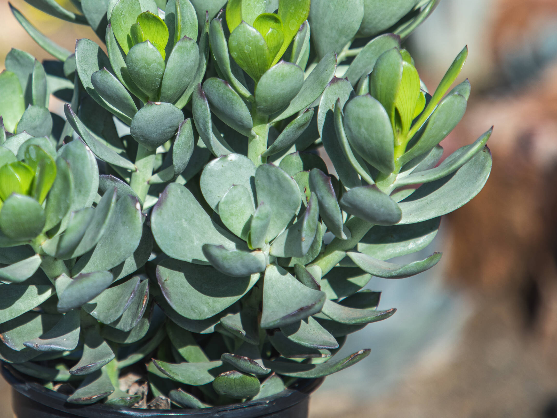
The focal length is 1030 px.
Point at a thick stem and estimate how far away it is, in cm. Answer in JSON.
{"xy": [142, 172], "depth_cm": 48.2}
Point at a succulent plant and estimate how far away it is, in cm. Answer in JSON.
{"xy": [185, 149], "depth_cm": 45.2}
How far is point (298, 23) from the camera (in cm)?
45.8
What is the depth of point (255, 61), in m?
0.440
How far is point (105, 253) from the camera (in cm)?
44.6
